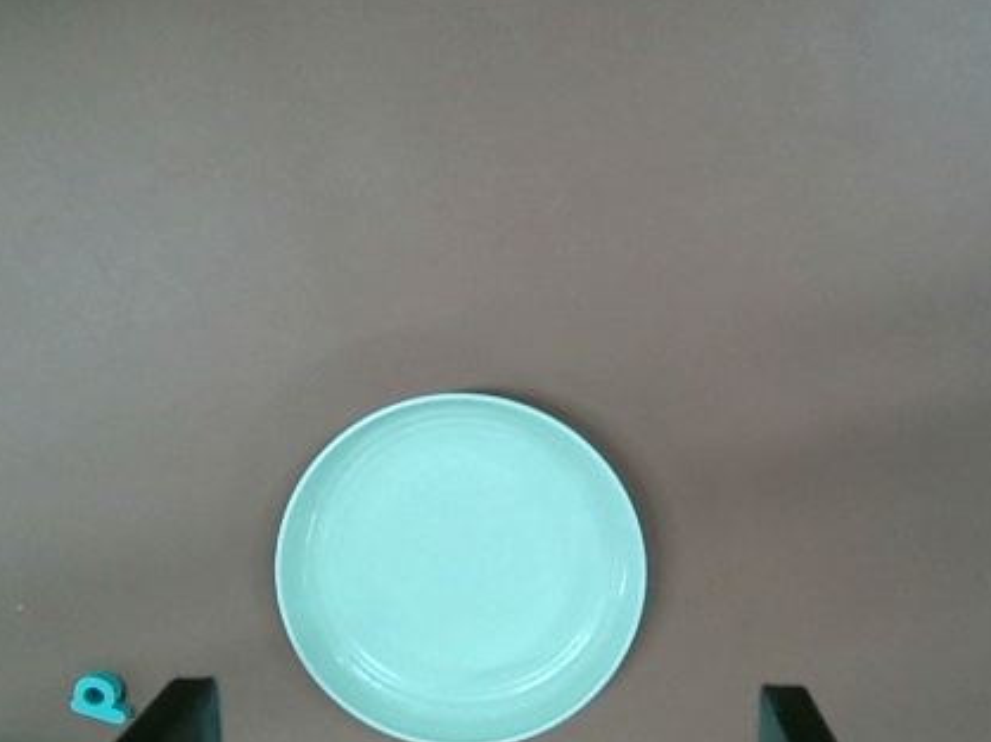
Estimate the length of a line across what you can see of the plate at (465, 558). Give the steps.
Physical span ≈ 19.9 cm
Opposite edges: (276, 571), (646, 571)
Apparent span = 646 - 276 = 370 px
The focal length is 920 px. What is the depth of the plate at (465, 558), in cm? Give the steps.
Depth = focal length * physical span / apparent span = 920 * 19.9 / 370 = 49.5 cm
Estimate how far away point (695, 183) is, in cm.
48.6
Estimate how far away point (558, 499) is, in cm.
50.6
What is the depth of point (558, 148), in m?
0.484
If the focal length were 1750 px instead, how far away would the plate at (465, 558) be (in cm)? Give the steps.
Depth = focal length * physical span / apparent span = 1750 * 19.9 / 370 = 94.1 cm
